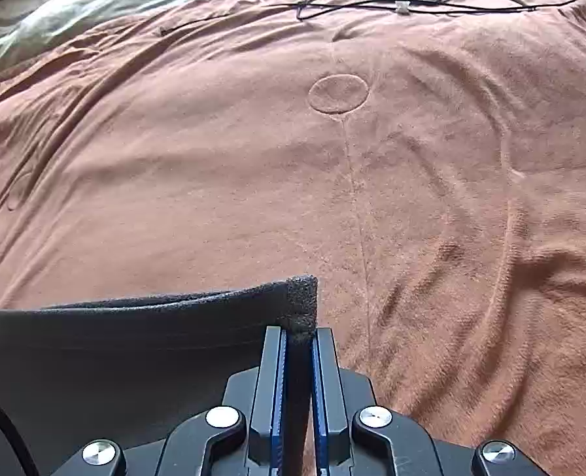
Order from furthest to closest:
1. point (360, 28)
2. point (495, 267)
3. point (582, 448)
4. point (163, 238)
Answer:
point (360, 28) > point (163, 238) > point (495, 267) > point (582, 448)

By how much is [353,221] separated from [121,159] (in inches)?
9.70

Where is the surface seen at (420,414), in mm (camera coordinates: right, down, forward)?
(60, 84, 181)

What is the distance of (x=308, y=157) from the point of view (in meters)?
0.321

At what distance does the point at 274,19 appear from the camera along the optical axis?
1.680 ft

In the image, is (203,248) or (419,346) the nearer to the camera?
(419,346)

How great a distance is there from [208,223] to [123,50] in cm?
44.9

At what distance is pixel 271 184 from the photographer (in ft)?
1.024

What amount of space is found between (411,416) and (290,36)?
1.434ft

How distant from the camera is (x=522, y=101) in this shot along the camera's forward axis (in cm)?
30.8

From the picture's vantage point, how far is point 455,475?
2.57 inches

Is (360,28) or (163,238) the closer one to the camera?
(163,238)

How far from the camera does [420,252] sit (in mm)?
245

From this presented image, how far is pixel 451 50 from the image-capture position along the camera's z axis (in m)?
0.360

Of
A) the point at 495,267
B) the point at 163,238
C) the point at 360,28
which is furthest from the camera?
the point at 360,28

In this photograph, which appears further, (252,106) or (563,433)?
(252,106)

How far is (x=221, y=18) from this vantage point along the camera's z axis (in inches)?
20.74

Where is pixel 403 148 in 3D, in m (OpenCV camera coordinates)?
(0.085, -0.068, 0.309)

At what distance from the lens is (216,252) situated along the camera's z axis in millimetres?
282

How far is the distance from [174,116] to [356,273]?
0.270 m

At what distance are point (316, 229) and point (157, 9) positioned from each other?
2.201 ft

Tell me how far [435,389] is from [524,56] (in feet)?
1.063

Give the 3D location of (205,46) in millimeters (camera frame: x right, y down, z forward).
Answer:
(-116, -248, 497)
